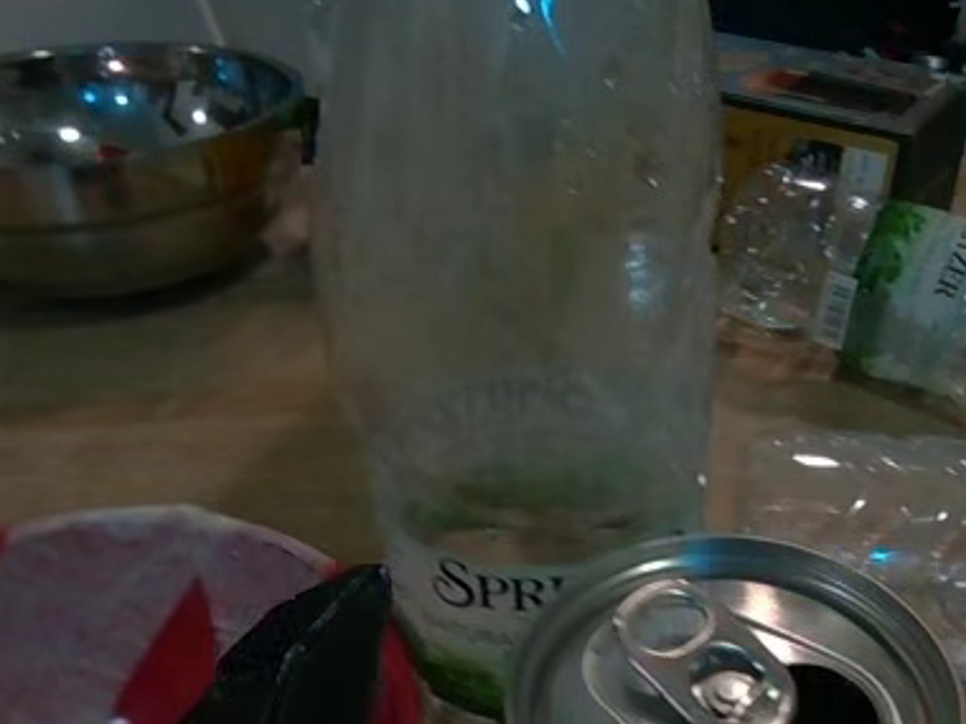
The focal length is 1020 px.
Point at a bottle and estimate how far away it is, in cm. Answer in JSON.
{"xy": [514, 209], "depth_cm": 13.5}
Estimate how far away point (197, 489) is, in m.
0.33
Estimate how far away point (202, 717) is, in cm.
7.7
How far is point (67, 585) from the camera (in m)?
0.21
